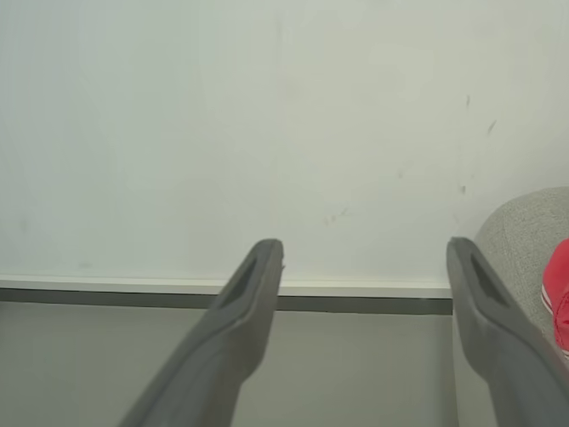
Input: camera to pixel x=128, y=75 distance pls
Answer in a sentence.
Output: From where the picture was taken, pixel x=128, y=75 is about 0.608 metres away.
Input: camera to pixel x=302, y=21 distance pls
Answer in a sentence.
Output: From where the picture was taken, pixel x=302, y=21 is about 0.503 metres away.
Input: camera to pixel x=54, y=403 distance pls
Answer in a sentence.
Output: From where the picture was taken, pixel x=54, y=403 is about 0.707 metres away.
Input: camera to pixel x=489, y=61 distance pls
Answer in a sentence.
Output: From where the picture was taken, pixel x=489, y=61 is about 0.456 metres away.
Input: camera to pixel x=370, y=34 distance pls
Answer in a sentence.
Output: From where the picture was taken, pixel x=370, y=34 is about 0.485 metres away.
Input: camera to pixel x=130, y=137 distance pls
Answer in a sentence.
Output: From where the picture was taken, pixel x=130, y=137 is about 0.658 metres away.
